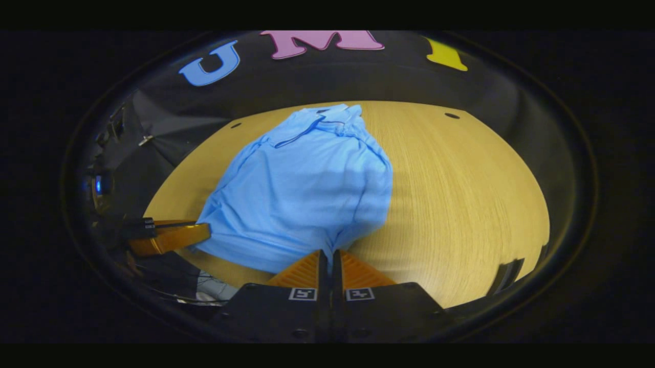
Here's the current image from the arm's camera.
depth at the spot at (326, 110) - 45.6 centimeters
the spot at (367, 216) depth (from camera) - 20.2 centimeters
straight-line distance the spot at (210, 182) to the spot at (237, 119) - 61.2 centimeters
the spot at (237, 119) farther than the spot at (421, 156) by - 40.9 centimeters
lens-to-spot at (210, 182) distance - 31.9 centimeters
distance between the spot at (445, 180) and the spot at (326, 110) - 44.6 centimeters
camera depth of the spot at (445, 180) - 20.9 centimeters
